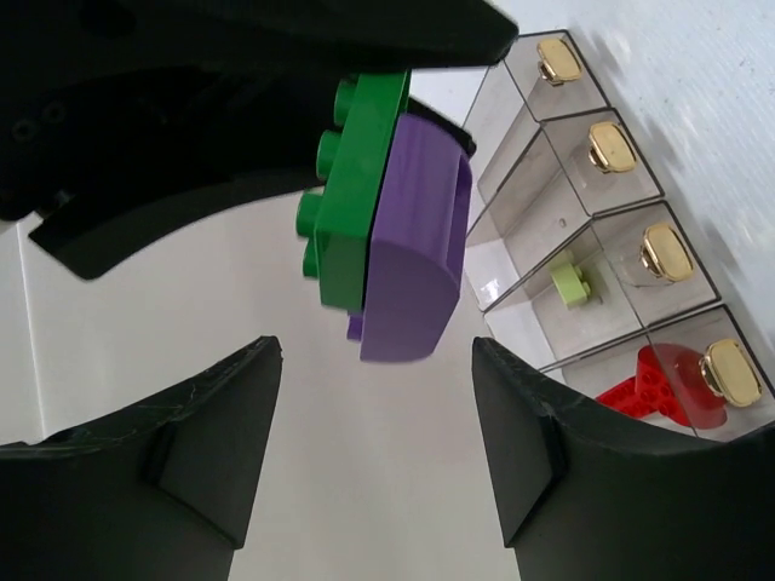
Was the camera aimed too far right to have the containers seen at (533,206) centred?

no

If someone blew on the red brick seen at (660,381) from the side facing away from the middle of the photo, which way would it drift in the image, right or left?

left

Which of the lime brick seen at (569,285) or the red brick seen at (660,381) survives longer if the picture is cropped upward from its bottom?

the lime brick

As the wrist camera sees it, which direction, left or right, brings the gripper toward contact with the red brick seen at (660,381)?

right

